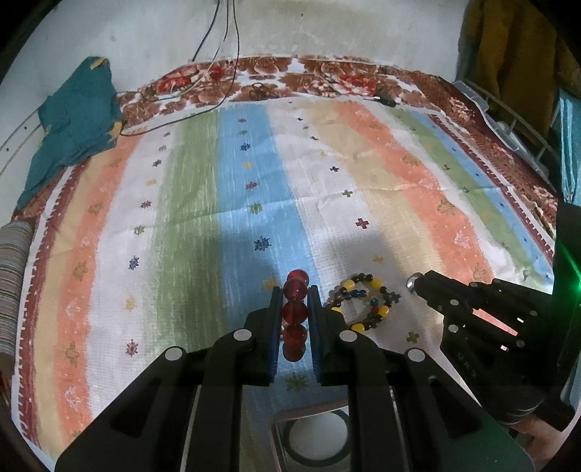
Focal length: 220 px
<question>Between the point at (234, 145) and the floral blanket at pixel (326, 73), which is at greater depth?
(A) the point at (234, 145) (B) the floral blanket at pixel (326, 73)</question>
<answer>B</answer>
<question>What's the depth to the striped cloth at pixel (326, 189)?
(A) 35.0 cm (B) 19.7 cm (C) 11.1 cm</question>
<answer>A</answer>
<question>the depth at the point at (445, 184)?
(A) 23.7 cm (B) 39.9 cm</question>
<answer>B</answer>
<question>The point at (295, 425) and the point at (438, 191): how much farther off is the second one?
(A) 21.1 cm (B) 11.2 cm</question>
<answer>A</answer>
